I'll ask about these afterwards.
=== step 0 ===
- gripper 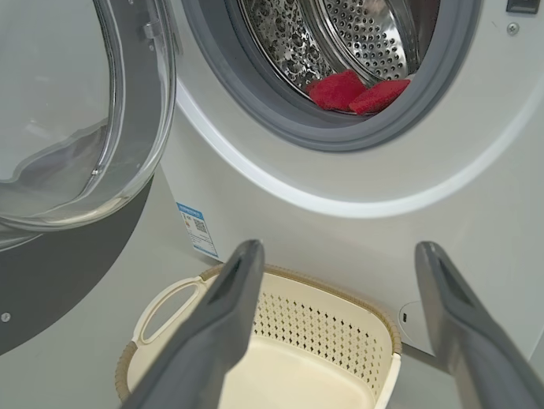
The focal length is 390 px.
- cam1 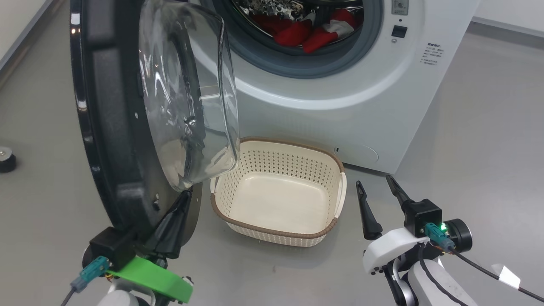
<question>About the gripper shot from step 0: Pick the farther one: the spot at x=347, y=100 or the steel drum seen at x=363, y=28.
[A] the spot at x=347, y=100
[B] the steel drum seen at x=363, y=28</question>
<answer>[B] the steel drum seen at x=363, y=28</answer>
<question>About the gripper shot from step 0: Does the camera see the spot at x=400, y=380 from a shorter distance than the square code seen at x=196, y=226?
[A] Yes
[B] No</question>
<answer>[A] Yes</answer>
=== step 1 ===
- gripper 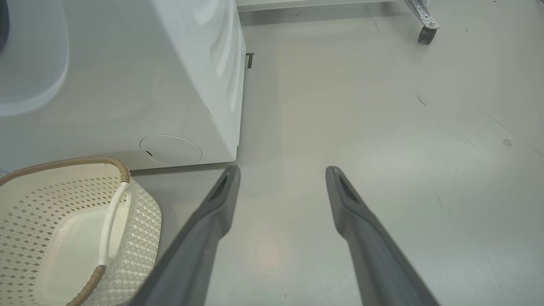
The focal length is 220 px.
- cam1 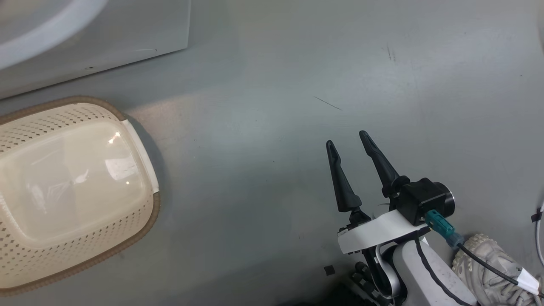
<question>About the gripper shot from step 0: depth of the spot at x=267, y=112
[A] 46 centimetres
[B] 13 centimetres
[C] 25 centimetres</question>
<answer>[A] 46 centimetres</answer>
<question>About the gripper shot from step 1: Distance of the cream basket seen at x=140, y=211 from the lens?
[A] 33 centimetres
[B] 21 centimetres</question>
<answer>[A] 33 centimetres</answer>
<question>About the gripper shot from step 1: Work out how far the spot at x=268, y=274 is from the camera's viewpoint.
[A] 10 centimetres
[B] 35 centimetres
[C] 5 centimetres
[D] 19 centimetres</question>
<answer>[B] 35 centimetres</answer>
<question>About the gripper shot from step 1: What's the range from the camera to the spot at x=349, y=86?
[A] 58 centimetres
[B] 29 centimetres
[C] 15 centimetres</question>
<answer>[A] 58 centimetres</answer>
